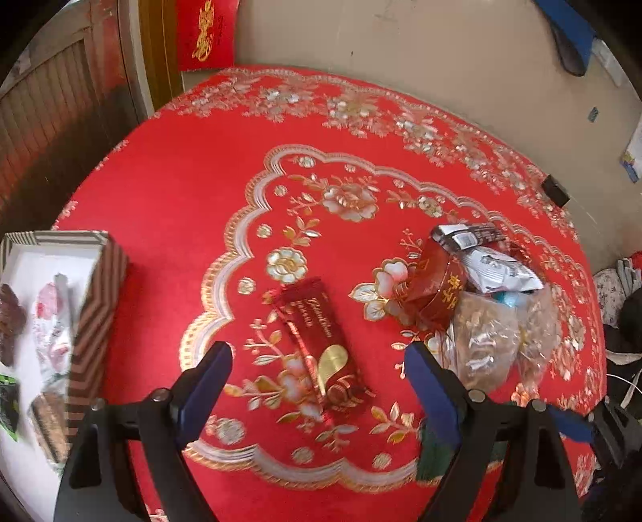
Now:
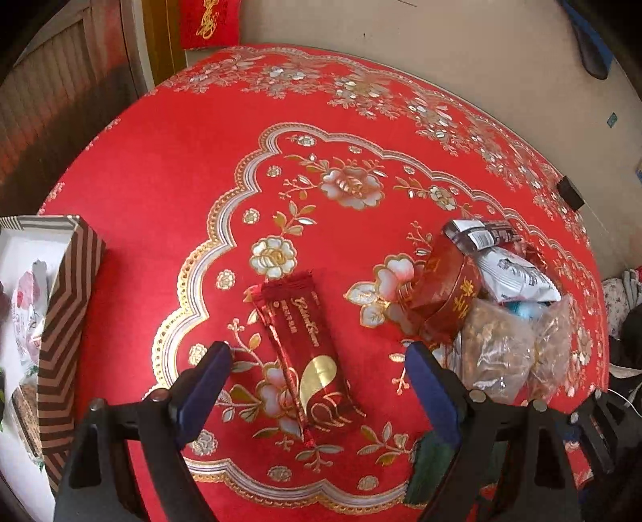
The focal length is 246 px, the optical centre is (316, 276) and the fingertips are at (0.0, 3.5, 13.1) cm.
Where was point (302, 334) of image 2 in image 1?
[316, 328]
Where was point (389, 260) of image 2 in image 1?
[385, 264]
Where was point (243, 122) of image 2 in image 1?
[247, 145]
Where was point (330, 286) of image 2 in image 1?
[337, 287]
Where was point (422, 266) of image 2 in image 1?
[414, 267]
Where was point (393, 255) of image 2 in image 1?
[389, 259]
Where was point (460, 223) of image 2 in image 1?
[445, 228]
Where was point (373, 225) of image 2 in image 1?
[370, 234]
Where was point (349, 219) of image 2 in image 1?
[349, 230]
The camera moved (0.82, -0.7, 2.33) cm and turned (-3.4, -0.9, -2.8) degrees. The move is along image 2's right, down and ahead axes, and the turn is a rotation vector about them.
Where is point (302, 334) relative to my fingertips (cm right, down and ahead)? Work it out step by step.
Same point in image 1: (316, 328)
Lens distortion: small
With the camera's turn undone = (316, 328) rotated by (3.4, 0.9, 2.8) degrees = (318, 313)
Shift in y = 313 − 334 = -21 px
Pixels from centre = 313 − 276 = 37 px
Depth = (focal length × move down − pixels from centre × move ahead) / shift = (246 × (-0.7) − 37 × 2.33) / (-21) = (-172.2 − 86.21) / (-21) = -258.41 / (-21) = 12.3 cm
Right of the camera = (x − centre x) × depth / focal length = (302 − 316) × 12.3 / 246 = -0.7 cm
Down from the camera = (y − centre y) × depth / focal length = (334 − 276) × 12.3 / 246 = 2.9 cm
From the fingertips = (right, down, depth) − fingertips = (-0.7, 2.9, 12.3) − (0.0, 3.5, 13.1) = (-0.7, -0.6, -0.8) cm
If I closed now, would that point be between the fingertips? yes
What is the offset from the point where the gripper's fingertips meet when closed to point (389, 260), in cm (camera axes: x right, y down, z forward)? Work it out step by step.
Same point in image 1: (385, 264)
Lens distortion: small
With the camera's turn undone = (385, 264) rotated by (3.4, 0.9, 2.8) degrees = (390, 253)
Shift in y = 253 − 260 = -7 px, too small to triangulate
Depth ≈ 15.3 cm
Right of the camera = (x − centre x) × depth / focal length = (389 − 316) × 15.3 / 246 = 4.5 cm
Down from the camera = (y − centre y) × depth / focal length = (260 − 276) × 15.3 / 246 = -1.0 cm
From the fingertips = (right, down, depth) − fingertips = (4.5, -1.0, 15.3) − (0.0, 3.5, 13.1) = (4.5, -4.5, 2.2) cm
If I closed now, would that point be between the fingertips? no
